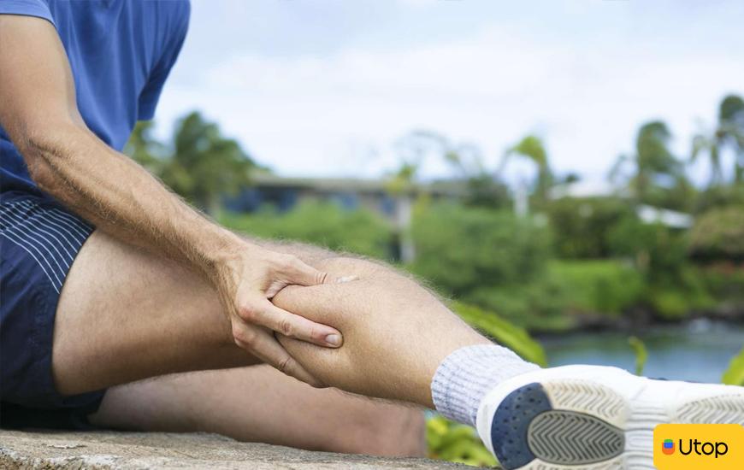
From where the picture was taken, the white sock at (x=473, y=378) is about 1.265 m away.
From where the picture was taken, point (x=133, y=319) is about 1.543 m away.
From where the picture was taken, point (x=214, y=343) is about 1.534 m away.
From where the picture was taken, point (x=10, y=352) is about 1.576 m away.
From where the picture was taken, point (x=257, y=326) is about 1.435 m away.
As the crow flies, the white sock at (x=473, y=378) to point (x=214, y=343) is 0.397 m.
